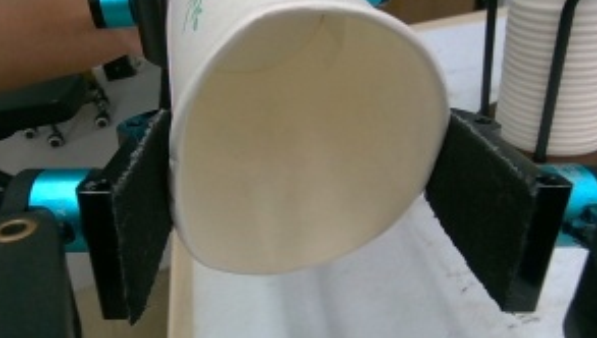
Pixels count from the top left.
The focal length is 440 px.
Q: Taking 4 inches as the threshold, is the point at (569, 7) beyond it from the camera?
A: Yep
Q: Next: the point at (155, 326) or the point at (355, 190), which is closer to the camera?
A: The point at (355, 190)
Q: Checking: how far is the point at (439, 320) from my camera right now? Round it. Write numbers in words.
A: Nine inches
